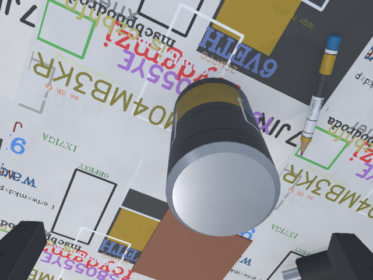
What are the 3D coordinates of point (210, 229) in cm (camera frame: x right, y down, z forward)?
(1.4, 5.3, 20.8)

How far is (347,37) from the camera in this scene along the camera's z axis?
0.275 metres

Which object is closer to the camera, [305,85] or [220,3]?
[220,3]

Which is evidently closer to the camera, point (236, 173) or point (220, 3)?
point (236, 173)

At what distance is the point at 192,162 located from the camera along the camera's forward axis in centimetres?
18.7

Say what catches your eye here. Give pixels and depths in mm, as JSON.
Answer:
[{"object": "tile", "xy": [188, 253], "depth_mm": 380}, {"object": "charger", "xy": [312, 268], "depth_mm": 361}, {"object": "pen", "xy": [320, 90], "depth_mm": 286}, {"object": "can", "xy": [218, 161], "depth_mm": 187}]

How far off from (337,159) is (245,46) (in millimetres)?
142

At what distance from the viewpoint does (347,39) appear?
0.905 ft

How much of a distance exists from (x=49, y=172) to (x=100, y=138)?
6.4 cm

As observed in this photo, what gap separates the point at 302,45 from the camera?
0.278 m

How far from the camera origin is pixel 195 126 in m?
0.212

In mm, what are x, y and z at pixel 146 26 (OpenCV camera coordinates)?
(-31, -88, 273)

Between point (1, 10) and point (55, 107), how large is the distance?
0.275ft

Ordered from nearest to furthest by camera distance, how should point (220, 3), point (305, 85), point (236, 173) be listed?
point (236, 173) < point (220, 3) < point (305, 85)

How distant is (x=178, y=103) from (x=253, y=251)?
0.200m

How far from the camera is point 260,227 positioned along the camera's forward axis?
365mm

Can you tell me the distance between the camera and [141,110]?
305 millimetres

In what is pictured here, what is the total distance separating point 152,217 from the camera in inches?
14.18
